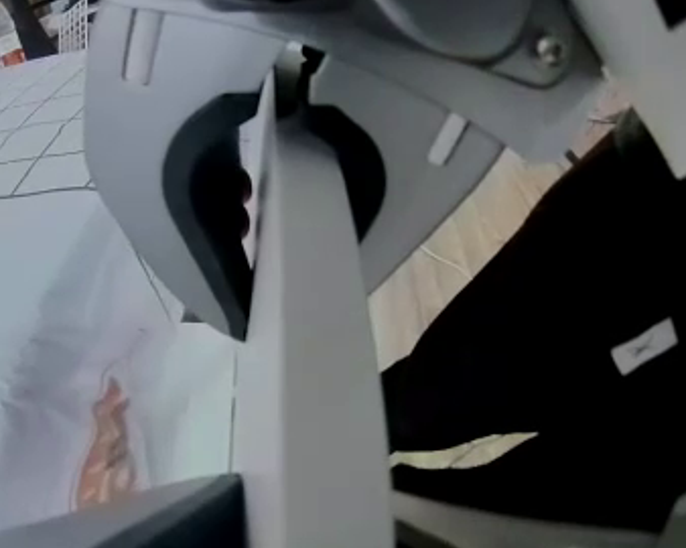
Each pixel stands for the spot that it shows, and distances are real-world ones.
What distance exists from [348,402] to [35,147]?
320mm

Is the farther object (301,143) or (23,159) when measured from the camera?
(23,159)

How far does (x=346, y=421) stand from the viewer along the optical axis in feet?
0.189

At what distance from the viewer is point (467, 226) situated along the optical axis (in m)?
1.506

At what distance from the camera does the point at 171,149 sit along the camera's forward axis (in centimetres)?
5.9

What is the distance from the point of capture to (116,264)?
0.193 meters

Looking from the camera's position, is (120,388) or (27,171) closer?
(27,171)

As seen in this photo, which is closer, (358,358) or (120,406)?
(358,358)

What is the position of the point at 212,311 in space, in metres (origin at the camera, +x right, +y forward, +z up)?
(-0.045, 0.098, -0.012)

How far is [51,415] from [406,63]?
0.213 meters

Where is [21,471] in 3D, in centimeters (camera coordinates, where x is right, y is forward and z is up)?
(-15.1, 7.5, -9.4)

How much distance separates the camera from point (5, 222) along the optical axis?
12.8 centimetres

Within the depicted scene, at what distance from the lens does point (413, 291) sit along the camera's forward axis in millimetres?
1164

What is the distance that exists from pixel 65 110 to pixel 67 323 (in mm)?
249

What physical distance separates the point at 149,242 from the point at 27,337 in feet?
0.360

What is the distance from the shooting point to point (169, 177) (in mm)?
63

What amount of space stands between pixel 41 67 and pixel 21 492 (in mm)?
557

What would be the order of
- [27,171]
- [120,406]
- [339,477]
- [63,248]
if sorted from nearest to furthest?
[339,477], [63,248], [27,171], [120,406]

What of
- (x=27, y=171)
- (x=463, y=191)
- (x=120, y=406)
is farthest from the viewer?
(x=120, y=406)

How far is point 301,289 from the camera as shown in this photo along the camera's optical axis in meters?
0.073

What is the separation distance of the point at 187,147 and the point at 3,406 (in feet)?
0.485

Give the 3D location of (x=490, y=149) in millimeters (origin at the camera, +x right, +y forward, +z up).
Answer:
(36, 73, 30)

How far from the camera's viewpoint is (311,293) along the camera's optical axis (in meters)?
0.074
